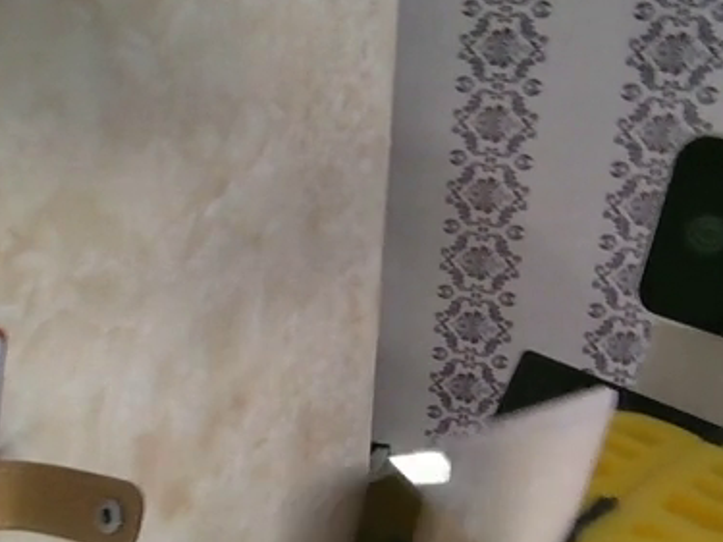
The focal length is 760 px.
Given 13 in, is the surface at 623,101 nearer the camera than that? No
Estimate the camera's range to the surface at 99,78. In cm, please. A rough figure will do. 25 cm
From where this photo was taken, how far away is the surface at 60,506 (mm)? 214 mm
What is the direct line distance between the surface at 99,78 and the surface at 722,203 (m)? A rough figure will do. 0.19 m
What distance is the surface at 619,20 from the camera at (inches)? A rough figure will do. 24 in
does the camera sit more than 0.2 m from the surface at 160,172 Yes
